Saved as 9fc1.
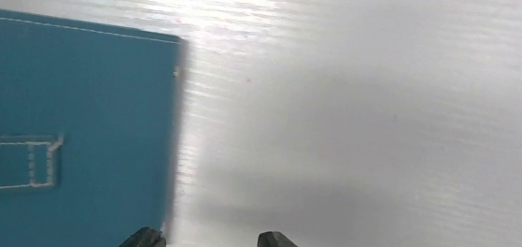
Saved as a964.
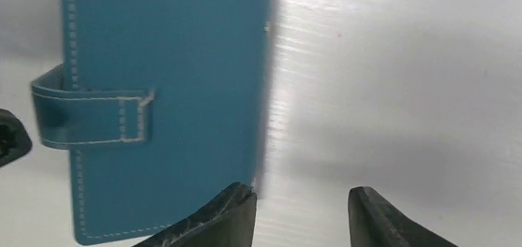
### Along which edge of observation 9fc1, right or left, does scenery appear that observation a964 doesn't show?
right

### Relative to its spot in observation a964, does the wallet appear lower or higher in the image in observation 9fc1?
lower

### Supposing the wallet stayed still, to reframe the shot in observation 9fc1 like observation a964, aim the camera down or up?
down

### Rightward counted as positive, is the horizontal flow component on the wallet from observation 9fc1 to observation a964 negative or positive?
positive

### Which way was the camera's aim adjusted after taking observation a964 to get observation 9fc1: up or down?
up

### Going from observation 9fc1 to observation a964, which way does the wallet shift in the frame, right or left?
right

